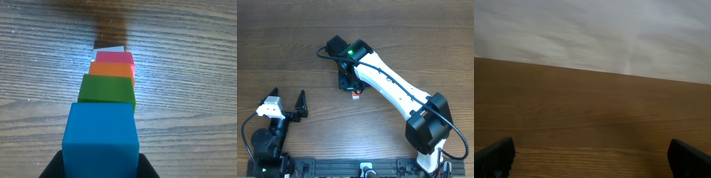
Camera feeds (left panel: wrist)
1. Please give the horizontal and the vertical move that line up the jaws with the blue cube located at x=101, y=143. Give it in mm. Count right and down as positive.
[0, -23]
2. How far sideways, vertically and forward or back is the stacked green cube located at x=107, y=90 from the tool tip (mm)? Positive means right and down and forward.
[3, -23, 25]
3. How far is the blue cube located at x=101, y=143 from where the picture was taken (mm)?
77
